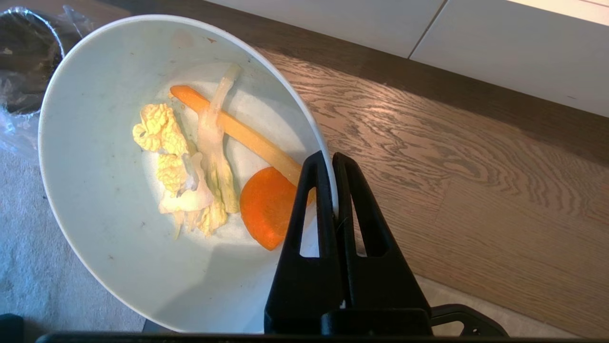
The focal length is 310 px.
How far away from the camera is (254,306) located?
14.8 cm

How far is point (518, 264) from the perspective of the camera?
30.12 inches

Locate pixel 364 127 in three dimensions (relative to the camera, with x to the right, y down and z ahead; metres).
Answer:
(0.150, -0.119, 0.787)

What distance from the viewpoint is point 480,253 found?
77.6 centimetres

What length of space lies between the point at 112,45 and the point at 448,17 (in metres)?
0.442

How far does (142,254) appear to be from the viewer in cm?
15.5

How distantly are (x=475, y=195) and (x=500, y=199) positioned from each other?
0.063 meters

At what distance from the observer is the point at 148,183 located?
16.4cm

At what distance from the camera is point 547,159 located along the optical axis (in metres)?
0.734

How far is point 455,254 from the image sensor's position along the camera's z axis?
0.785 metres

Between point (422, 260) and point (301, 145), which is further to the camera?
point (422, 260)

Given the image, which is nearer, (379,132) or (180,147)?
(180,147)

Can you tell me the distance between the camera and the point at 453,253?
78.5cm

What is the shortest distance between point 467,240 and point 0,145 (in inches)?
41.82

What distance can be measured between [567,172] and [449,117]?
307mm

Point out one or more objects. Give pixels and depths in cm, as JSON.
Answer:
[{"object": "scraps", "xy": [209, 186], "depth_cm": 16.0}, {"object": "dish", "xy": [109, 238], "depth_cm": 14.8}]

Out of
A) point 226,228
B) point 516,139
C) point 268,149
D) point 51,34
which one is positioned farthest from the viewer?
point 516,139

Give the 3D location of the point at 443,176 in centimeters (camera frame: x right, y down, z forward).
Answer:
(34.7, 0.7, 77.2)
